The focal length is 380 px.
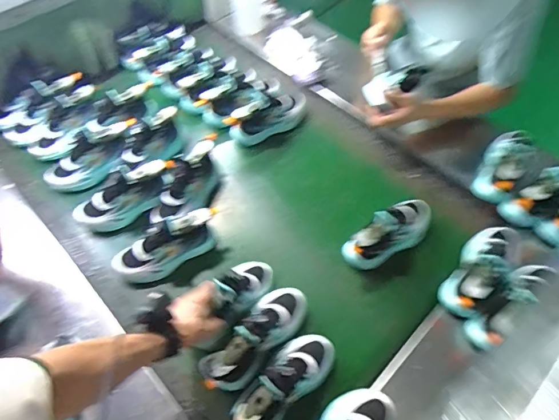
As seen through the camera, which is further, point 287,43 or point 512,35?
point 287,43

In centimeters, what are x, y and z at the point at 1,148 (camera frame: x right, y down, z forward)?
(-73.0, -16.1, 101.1)

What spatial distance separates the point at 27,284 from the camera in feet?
2.719

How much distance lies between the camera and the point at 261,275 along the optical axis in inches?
31.82

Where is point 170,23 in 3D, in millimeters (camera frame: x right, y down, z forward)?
(-359, -610, 1261)

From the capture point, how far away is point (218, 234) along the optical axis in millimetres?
883

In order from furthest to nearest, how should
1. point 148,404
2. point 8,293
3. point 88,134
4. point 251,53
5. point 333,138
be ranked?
point 251,53
point 333,138
point 88,134
point 8,293
point 148,404

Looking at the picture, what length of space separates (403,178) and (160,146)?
608mm

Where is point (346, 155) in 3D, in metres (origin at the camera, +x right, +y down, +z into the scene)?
(0.177, -0.145, 1.022)

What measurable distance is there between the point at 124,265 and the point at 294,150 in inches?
19.95

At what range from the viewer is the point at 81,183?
3.096ft

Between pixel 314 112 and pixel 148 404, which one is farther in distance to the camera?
pixel 314 112

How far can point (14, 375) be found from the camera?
1.042ft

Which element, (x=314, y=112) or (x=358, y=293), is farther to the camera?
(x=314, y=112)

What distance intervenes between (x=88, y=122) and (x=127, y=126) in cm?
13.5

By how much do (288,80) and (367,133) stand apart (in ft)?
0.918

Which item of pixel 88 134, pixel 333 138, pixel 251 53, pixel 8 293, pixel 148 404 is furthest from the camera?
pixel 251 53

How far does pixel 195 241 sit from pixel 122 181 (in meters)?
0.211

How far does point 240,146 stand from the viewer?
1.006m

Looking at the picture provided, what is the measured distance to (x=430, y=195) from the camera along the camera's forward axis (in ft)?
3.267

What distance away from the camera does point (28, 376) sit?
1.078 feet

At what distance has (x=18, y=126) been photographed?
101.9 centimetres

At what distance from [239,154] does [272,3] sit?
62.1 centimetres
